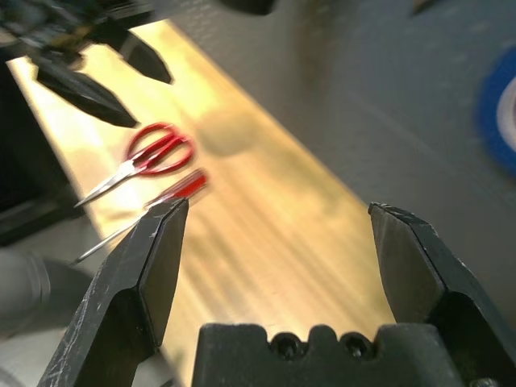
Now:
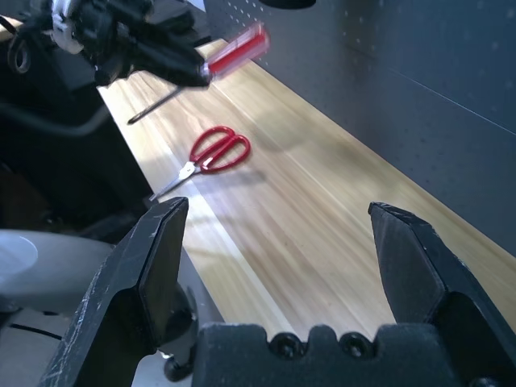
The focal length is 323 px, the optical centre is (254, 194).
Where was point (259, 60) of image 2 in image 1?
[208, 49]
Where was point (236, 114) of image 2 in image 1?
[178, 111]
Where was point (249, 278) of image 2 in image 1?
[189, 297]
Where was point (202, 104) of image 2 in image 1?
[140, 95]
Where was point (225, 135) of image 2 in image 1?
[167, 133]
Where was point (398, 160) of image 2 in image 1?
[343, 175]
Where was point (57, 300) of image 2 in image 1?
out of view
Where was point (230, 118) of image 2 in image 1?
[172, 115]
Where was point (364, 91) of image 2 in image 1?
[315, 103]
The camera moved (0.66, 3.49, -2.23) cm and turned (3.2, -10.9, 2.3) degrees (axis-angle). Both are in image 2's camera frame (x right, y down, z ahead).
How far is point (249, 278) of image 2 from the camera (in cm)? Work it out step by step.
Same point in image 1: (189, 297)
Lens distortion: small
Corrected for the turn = (189, 297) rotated by (-3.2, 10.9, -2.3) degrees = (255, 316)
Shift in y = 316 - 278 = 38 px
Pixels from centre = 316 - 194 = 122 px
Depth = (focal length * move down - pixels from centre * move ahead) / shift = (323 * 3.49 - 122 * (-2.23)) / 38 = (1127.27 - (-272.06)) / 38 = 1399.33 / 38 = 36.8 cm
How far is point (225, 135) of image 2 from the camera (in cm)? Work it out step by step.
Same point in image 1: (167, 133)
Lens distortion: small
Corrected for the turn = (167, 133) rotated by (-3.2, 10.9, -2.3) degrees = (229, 155)
Shift in y = 155 - 135 = 20 px
Pixels from centre = 155 - 194 = -39 px
Depth = (focal length * move down - pixels from centre * move ahead) / shift = (323 * 3.49 - (-39) * (-2.23)) / 20 = (1127.27 - 86.97) / 20 = 1040.3 / 20 = 52.0 cm
